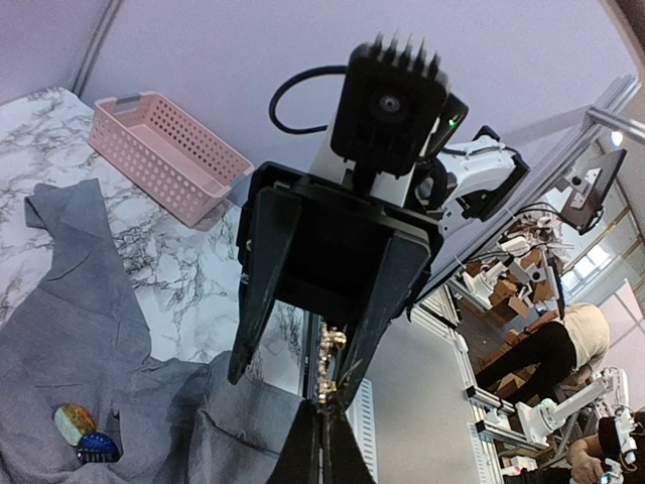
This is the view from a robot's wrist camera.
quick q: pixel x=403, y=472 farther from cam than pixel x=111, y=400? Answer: yes
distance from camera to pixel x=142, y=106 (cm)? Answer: about 63.3 centimetres
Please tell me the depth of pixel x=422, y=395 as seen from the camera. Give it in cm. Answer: about 67.4 centimetres
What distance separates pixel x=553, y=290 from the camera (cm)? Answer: about 64.6 centimetres
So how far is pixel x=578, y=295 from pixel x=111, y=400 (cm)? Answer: about 493.6 centimetres
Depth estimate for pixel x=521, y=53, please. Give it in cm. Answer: about 57.7 centimetres
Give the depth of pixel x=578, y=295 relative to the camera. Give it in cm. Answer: about 359.0 centimetres
